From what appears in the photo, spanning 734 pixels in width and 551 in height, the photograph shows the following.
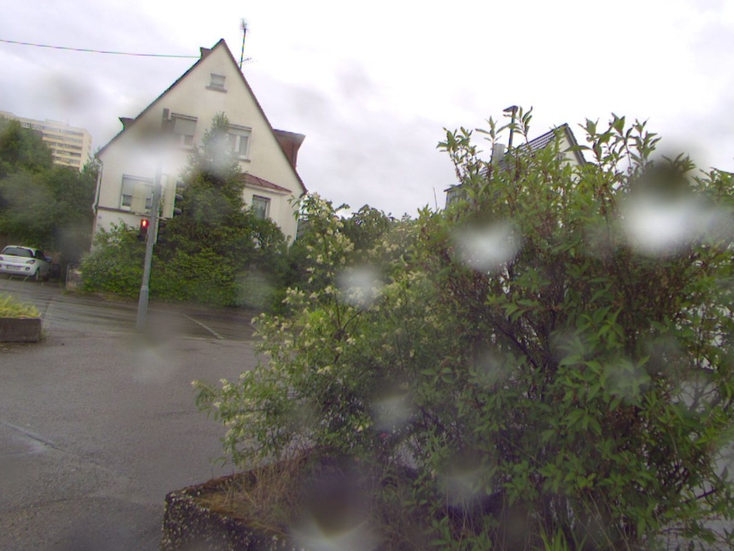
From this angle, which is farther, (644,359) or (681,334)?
(644,359)

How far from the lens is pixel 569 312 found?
7.04 feet

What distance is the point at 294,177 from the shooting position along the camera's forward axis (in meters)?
28.8

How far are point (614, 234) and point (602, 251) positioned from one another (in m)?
0.27

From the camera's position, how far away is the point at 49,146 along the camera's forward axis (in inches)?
1629

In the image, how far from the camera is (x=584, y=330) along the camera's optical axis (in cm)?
202

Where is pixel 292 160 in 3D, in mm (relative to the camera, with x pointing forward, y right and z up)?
(29595, -3370, 5059)

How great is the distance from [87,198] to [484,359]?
31607mm

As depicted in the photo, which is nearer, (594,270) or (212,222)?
(594,270)

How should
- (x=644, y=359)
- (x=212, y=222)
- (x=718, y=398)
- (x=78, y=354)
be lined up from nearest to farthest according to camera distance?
(x=644, y=359) < (x=718, y=398) < (x=78, y=354) < (x=212, y=222)

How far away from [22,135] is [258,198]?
20.0m

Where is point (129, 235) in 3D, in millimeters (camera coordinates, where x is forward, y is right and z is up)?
(24974, -8982, 1444)

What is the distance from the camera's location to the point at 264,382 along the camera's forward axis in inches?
318

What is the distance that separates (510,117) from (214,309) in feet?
77.6

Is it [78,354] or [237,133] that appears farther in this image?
[237,133]

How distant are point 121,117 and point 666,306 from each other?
32.0 meters

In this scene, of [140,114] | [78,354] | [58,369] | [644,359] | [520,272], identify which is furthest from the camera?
[140,114]

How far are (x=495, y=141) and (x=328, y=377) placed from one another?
22.4 ft

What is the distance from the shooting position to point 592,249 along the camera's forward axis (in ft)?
7.72

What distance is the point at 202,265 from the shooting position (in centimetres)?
2480

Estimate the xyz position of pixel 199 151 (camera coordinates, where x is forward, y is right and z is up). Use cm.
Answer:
(2793, -709, 506)

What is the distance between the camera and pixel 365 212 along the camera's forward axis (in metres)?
41.2

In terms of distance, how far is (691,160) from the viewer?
215 centimetres
